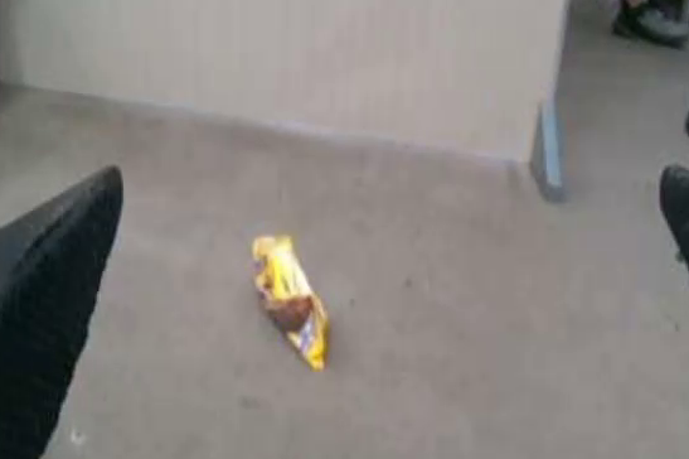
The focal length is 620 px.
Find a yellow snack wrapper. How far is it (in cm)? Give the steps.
Pixel: (295, 308)
Edges: (261, 237), (323, 367)
Apparent size = √((323 - 261)² + (367 - 237)²) = 144 px
Physical size ≈ 19.2 cm
Distance from the camera = focal length · physical size / apparent size = 620 · 19.2 / 144 = 82.7 cm
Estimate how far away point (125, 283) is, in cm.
88.1
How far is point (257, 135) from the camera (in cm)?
135.3
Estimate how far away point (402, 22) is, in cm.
129.2
